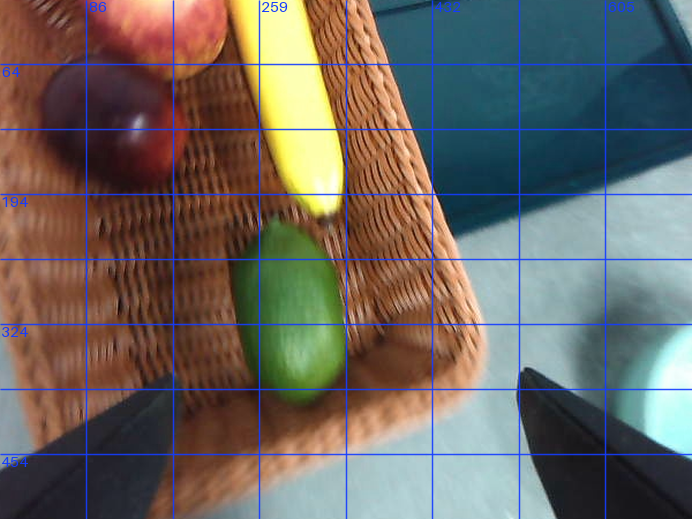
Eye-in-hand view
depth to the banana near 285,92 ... 26.7 cm.
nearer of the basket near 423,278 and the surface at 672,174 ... The basket near 423,278.
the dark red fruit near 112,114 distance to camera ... 22.9 cm.
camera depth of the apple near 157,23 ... 24.2 cm.
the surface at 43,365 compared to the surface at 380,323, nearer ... The surface at 43,365.
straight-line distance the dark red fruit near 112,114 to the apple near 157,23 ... 4.9 cm.
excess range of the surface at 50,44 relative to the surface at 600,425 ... 19.3 cm.
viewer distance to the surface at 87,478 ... 8.7 cm.
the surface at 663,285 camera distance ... 33.7 cm.
